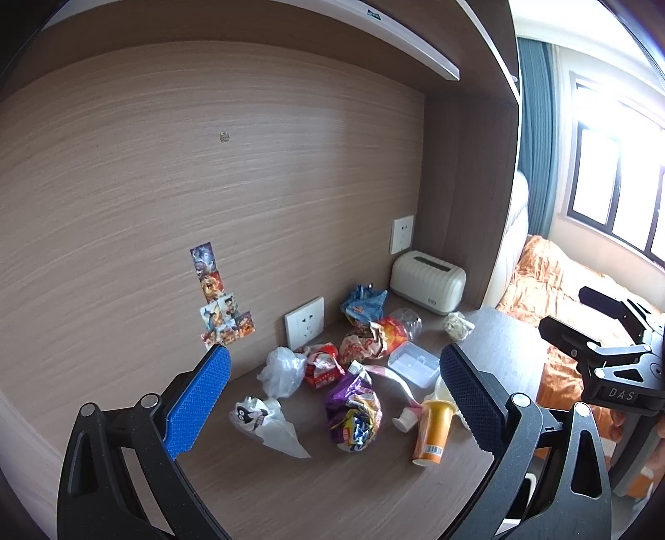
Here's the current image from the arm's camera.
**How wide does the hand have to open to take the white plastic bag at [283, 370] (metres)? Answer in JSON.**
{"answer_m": 0.056}

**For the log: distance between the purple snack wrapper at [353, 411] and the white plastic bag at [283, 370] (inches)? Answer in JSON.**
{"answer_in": 4.5}

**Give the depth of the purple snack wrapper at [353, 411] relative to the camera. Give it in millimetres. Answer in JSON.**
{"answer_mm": 270}

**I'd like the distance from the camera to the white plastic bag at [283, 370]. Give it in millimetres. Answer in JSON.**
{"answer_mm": 330}

